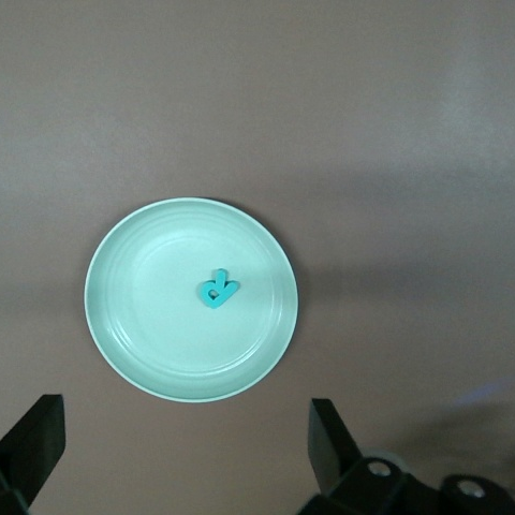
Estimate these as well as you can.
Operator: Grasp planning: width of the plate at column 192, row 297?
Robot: Maybe 7.8 in.
